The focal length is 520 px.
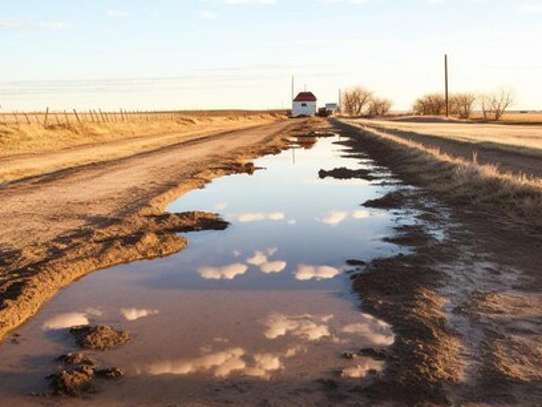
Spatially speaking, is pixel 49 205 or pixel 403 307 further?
pixel 49 205

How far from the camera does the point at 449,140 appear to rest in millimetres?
30481

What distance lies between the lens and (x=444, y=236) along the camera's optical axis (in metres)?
8.35

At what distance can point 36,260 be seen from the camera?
665 centimetres

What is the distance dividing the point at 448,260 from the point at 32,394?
524cm

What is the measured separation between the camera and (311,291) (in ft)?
19.2

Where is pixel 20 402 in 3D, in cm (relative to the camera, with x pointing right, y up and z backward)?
(-168, -134, -354)

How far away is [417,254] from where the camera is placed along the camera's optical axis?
23.8ft

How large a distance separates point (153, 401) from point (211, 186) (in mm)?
11057

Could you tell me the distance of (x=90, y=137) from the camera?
33073mm

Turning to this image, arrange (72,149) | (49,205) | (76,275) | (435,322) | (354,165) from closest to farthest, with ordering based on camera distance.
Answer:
(435,322) → (76,275) → (49,205) → (354,165) → (72,149)

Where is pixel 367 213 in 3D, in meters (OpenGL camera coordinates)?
(1.97, -0.20, -10.59)

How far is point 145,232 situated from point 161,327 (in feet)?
12.1

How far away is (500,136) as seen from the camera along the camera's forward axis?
112 feet

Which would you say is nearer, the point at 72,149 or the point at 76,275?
the point at 76,275

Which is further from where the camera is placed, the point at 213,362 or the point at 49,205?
the point at 49,205

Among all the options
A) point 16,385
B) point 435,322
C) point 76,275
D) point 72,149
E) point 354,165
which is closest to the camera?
point 16,385

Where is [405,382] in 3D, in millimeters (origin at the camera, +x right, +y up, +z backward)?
(960, -1271, -3702)

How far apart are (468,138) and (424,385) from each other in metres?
29.5

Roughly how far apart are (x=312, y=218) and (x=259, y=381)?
6589 millimetres

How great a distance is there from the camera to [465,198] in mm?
11732

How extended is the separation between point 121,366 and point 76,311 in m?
1.41

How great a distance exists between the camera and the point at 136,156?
2207 cm
